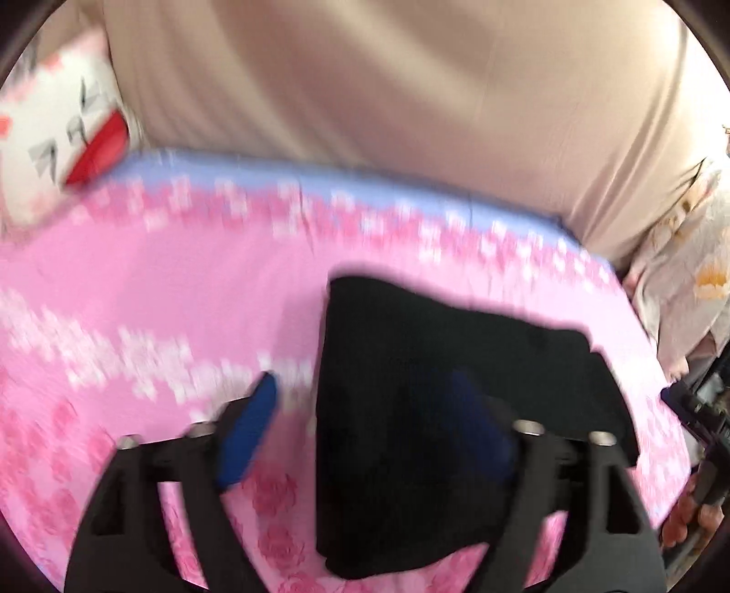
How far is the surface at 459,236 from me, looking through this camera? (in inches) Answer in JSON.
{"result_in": 16.7}

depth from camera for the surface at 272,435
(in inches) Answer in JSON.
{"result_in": 6.7}

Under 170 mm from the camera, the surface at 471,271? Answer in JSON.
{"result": false}

